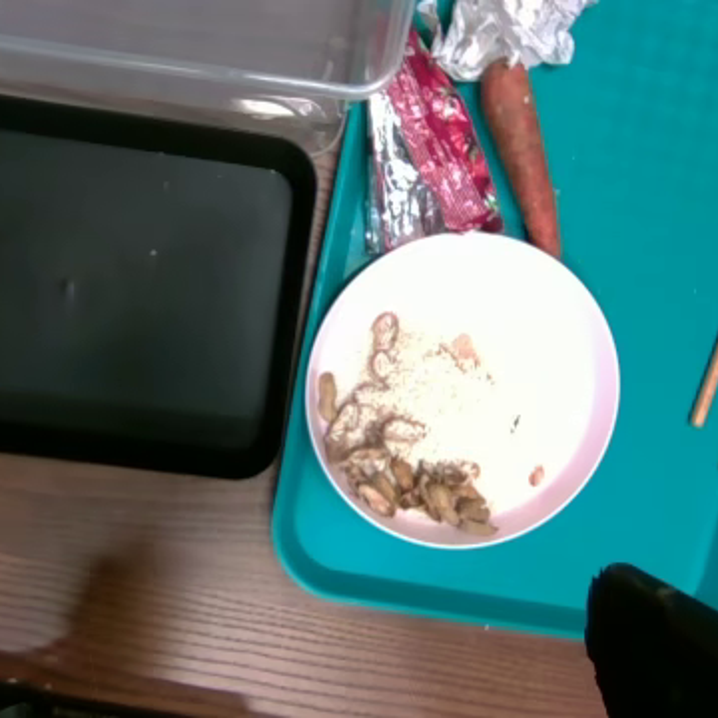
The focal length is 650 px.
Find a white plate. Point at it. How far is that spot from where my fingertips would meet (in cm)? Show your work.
Where the fingertips would meet: pixel (276, 590), depth ≈ 9.5 cm
White plate: pixel (473, 286), depth ≈ 38.3 cm
Forward = object depth − fingertip depth = 38.3 − 9.5 = 28.8 cm
Right of the fingertips ≈ 11.3 cm
Down from the fingertips ≈ -7.8 cm
Total distance = √(forward² + right² + down²) = √(28.8² + 11.3² + (-7.8)²) = 31.9 cm
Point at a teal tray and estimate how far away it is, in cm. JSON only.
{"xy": [669, 110], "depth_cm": 38.9}
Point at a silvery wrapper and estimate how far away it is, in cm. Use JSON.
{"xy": [513, 30], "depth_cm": 34.9}
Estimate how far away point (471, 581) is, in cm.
41.3
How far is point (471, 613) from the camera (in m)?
0.41
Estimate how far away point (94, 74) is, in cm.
30.1
